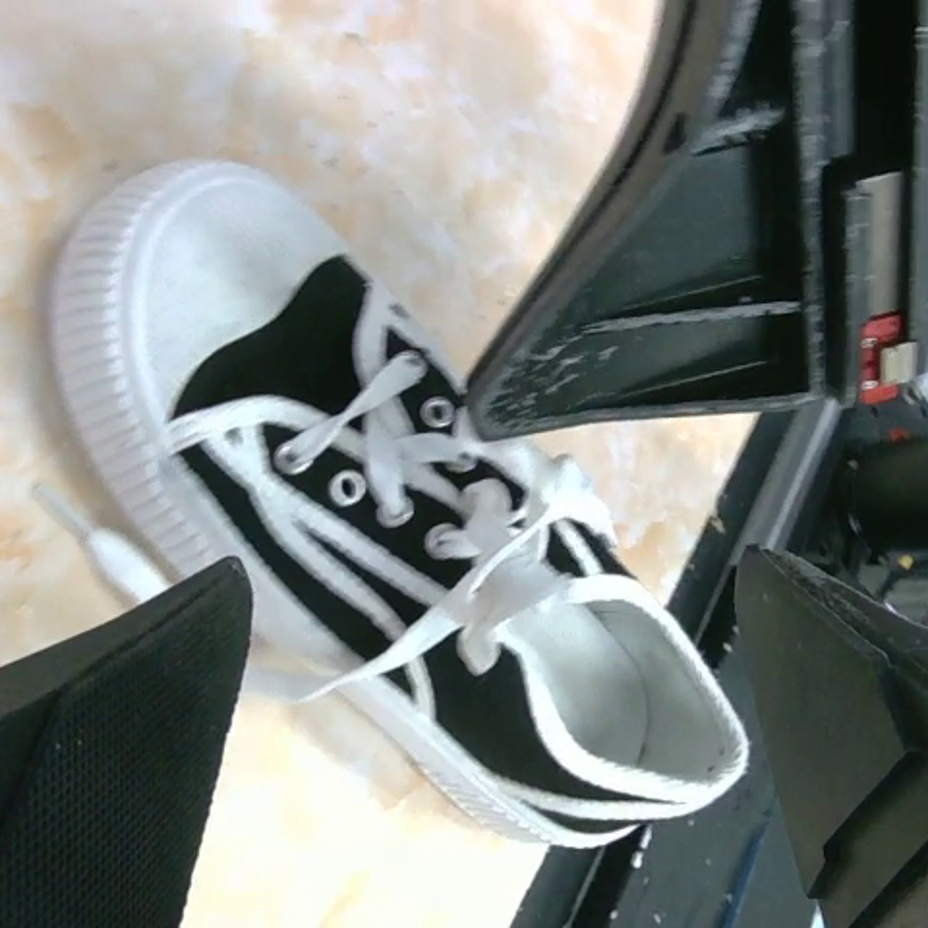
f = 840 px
**which direction should the gripper slide sideways so it gets closer to the sole? Return JSON.**
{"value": "left"}

**right or left: the shoe position relative to gripper in the photo? Return JSON.**
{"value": "left"}

